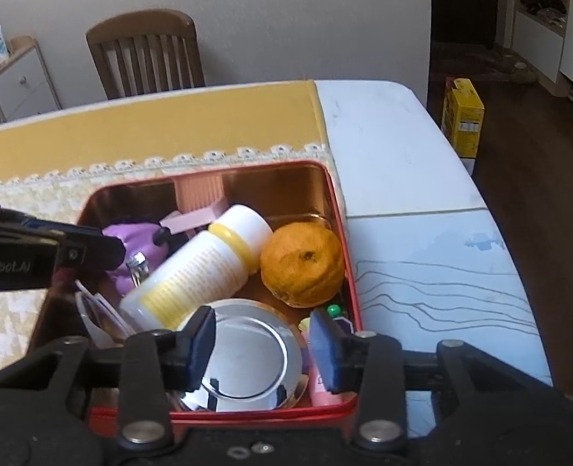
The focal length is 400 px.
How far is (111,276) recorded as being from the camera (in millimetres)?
269

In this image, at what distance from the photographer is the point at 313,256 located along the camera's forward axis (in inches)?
9.09

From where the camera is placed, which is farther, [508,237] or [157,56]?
[508,237]

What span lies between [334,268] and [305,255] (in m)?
0.02

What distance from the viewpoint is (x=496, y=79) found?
217.1 cm

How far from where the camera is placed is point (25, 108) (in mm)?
1027

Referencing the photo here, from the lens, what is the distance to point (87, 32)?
1.03 meters

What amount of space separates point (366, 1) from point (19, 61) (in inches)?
43.32

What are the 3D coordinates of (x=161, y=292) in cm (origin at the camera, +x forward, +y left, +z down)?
(22.3, 7.2, 3.5)

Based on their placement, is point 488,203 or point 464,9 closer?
point 488,203

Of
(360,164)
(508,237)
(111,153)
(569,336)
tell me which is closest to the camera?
(360,164)

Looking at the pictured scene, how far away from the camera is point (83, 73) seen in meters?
1.17

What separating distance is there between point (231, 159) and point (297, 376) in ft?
0.86

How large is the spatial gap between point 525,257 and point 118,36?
4.931ft

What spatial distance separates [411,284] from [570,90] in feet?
8.34

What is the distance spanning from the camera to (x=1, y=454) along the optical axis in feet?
0.14

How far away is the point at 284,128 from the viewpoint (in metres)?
0.44

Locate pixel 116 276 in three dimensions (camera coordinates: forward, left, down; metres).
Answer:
(0.264, 0.119, 0.031)

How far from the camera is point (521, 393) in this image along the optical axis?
0.06 m

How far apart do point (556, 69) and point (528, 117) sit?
53.7 cm

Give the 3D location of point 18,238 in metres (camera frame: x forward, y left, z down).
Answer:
(0.122, 0.097, 0.003)

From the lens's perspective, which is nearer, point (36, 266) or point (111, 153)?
point (36, 266)

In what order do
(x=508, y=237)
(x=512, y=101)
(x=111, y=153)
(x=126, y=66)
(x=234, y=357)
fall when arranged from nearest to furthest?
(x=234, y=357), (x=111, y=153), (x=126, y=66), (x=508, y=237), (x=512, y=101)
